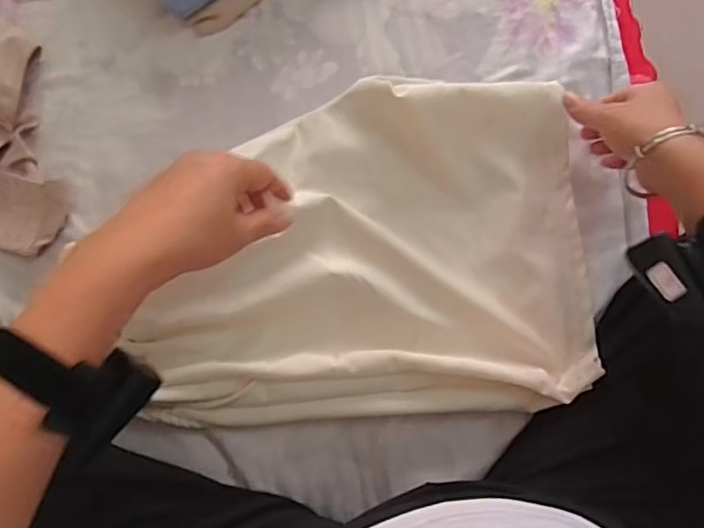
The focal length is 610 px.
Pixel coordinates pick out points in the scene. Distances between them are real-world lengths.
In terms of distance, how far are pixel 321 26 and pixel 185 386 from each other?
1.205ft

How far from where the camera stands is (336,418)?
546 millimetres

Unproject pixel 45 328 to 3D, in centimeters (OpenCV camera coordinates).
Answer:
(-15.2, 3.2, 30.6)

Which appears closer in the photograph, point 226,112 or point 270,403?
point 270,403

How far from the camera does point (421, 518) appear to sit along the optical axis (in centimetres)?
40.0

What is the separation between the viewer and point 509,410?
0.54 m

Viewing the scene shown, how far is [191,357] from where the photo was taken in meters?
0.55

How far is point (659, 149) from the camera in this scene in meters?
0.43

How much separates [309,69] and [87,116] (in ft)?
0.73

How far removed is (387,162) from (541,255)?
165 mm

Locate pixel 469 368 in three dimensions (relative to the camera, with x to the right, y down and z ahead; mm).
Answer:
(101, 89, 519)

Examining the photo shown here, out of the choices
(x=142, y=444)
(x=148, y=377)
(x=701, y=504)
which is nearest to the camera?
(x=148, y=377)

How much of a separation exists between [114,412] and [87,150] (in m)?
0.33

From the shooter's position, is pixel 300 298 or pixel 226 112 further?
pixel 226 112

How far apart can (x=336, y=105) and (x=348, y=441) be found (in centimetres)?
30.5

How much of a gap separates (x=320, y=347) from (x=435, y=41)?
0.32 metres

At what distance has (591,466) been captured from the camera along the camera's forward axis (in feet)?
1.68

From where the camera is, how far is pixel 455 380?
527mm

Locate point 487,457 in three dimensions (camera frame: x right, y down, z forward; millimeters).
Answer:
(122, 175, 549)

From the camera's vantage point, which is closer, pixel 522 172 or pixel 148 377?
pixel 148 377

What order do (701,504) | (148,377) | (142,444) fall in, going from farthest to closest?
1. (142,444)
2. (701,504)
3. (148,377)

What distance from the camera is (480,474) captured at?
54.9 centimetres

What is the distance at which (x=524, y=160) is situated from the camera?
549mm
